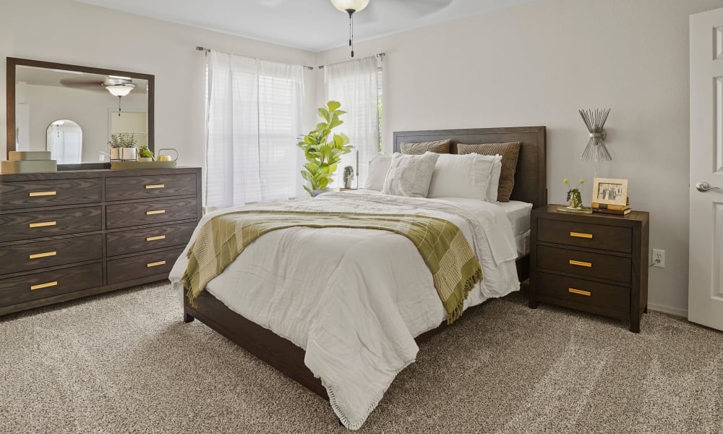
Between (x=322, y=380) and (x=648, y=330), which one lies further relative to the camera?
(x=648, y=330)

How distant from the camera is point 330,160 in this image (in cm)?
496

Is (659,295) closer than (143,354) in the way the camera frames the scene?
No

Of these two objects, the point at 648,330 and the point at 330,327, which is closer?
the point at 330,327

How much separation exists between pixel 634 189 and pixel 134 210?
3.81m

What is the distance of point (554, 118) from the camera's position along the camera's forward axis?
3.57 meters

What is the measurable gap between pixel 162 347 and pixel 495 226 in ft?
7.08

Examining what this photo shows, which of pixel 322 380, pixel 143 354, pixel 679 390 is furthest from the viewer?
pixel 143 354

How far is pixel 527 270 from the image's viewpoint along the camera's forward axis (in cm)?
346

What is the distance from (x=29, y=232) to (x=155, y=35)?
2.09m

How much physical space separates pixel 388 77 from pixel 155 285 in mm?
3060

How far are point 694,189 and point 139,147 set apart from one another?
4.29 meters

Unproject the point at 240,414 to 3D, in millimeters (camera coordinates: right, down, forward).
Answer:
(-522, 852, 1935)

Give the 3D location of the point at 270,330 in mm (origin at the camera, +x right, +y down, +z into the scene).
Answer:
(-443, 551, 2174)

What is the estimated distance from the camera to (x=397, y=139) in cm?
464

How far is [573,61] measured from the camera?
3.44 meters

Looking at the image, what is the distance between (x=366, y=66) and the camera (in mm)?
4934

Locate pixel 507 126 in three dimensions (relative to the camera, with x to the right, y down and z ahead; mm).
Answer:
(1252, -770, 3840)

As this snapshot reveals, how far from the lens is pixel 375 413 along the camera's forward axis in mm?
1938

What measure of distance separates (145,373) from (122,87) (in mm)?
2716

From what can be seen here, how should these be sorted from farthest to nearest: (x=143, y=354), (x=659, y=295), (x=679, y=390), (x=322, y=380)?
(x=659, y=295)
(x=143, y=354)
(x=679, y=390)
(x=322, y=380)

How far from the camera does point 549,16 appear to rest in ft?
11.6

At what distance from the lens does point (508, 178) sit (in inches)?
141
